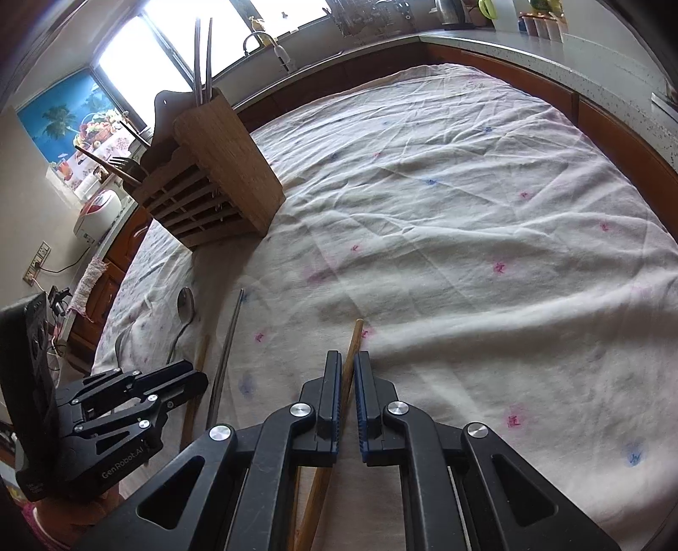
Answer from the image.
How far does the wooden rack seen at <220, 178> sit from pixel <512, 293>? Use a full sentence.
A string stretched from pixel <512, 293> to the wooden rack seen at <220, 178> would measure 0.224 m.

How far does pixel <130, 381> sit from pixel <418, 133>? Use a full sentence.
A string stretched from pixel <418, 133> to pixel <130, 381> would measure 0.349 m.

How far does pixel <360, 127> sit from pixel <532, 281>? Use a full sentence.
A string stretched from pixel <532, 281> to pixel <360, 127> would measure 0.283 m.

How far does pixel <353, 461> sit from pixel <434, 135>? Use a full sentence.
A string stretched from pixel <434, 135> to pixel <353, 461> would measure 0.277 m.

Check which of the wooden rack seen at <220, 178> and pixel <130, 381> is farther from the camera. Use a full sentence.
Comparing pixel <130, 381> and the wooden rack seen at <220, 178>, the more distant object is the wooden rack seen at <220, 178>.

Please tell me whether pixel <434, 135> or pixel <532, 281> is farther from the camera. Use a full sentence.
Seen from the camera, of pixel <434, 135> and pixel <532, 281> the further one is pixel <434, 135>.

